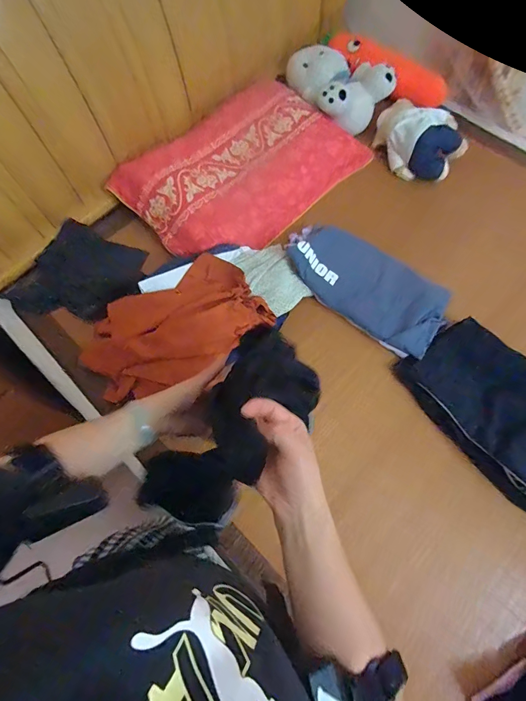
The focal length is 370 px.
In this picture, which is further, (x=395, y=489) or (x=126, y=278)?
(x=126, y=278)

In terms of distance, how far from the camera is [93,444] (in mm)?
408

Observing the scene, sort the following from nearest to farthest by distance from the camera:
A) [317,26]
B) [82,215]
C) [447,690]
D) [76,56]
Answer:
[447,690] → [76,56] → [82,215] → [317,26]

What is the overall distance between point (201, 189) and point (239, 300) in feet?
1.140

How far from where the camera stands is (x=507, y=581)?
2.315 ft

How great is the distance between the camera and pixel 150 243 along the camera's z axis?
1021 millimetres

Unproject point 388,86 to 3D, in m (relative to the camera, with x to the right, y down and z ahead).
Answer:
(0.363, -0.762, 1.061)

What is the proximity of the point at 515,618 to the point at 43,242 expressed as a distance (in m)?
1.321

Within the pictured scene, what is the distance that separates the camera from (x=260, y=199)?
3.144 feet

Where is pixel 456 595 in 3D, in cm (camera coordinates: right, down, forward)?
(37.0, 46.9, 70.2)

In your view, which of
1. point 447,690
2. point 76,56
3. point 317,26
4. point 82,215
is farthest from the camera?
point 317,26

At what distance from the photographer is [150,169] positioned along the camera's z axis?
94.0cm

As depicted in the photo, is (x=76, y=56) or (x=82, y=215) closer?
(x=76, y=56)

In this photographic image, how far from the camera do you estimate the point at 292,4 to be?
3.564 feet

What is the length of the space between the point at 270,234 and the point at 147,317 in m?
0.403

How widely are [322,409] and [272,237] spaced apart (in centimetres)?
48.3

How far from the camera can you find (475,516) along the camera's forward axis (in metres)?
0.746

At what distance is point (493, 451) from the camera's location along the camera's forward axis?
2.528 ft

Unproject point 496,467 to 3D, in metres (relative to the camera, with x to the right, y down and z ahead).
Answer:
(0.484, 0.243, 0.762)

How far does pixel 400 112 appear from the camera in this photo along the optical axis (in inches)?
41.66

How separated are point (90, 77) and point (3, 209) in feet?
1.206

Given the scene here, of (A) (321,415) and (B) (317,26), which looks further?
(B) (317,26)

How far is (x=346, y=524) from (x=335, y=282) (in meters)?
0.558
